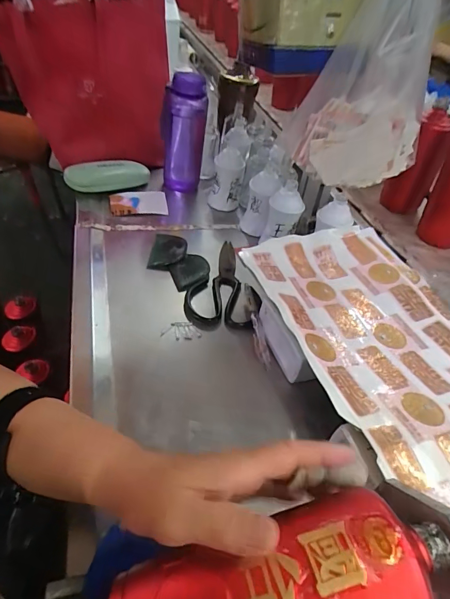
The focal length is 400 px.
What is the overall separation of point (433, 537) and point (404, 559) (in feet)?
0.164

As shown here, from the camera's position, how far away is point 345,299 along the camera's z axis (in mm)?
519

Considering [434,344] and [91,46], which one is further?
[91,46]

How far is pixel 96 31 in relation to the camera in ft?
2.022

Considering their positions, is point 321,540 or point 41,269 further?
point 41,269

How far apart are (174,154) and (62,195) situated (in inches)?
41.75

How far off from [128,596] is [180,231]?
0.526 m

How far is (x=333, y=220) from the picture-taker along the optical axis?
0.584 meters

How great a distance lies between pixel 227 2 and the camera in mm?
1388

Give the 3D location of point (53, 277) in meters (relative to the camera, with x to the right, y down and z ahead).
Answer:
(-0.673, -0.086, 1.556)

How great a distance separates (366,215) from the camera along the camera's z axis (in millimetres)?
718

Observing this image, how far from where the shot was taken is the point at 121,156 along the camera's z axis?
2.401 feet

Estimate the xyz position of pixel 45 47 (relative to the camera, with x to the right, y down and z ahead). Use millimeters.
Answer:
(-278, -389, 610)

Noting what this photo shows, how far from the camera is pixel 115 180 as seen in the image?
28.27 inches

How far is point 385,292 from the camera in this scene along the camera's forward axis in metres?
0.524

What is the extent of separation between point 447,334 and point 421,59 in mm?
323

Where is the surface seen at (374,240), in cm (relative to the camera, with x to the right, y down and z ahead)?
(22.4, -8.8, 59.2)

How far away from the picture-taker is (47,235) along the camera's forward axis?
154.8 centimetres

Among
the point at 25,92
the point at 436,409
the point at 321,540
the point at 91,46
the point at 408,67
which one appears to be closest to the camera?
the point at 321,540

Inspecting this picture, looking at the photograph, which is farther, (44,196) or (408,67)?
(44,196)

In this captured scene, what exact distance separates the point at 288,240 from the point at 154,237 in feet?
0.724

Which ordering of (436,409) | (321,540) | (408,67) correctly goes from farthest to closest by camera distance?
(408,67) → (436,409) → (321,540)

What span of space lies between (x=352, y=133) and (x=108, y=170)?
16.69 inches
